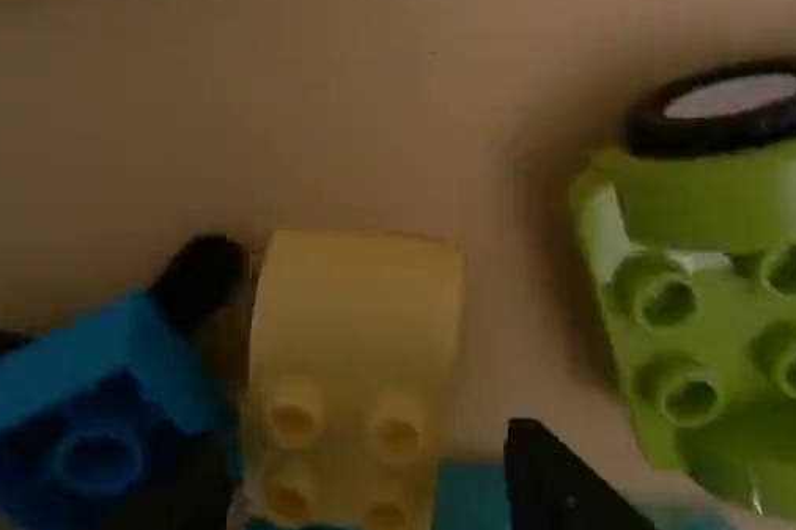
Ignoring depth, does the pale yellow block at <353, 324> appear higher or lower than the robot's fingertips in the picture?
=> In the picture, the pale yellow block at <353, 324> appears higher than the robot's fingertips.
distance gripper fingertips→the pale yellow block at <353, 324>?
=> The fingertips are 2.1 centimetres from the pale yellow block at <353, 324>.
